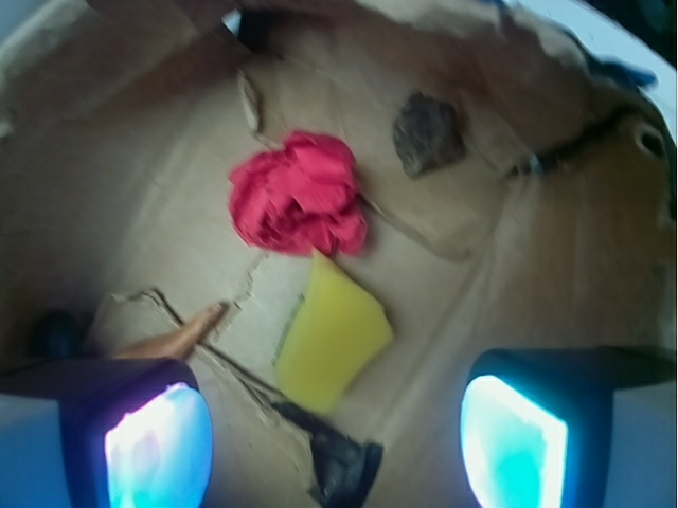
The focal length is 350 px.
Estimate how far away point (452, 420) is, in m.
0.165
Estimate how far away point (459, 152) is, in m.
0.167
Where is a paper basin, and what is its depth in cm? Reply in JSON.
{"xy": [127, 191], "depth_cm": 18.5}
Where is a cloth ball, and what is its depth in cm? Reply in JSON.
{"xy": [300, 193], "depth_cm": 12.6}
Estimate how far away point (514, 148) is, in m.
0.152
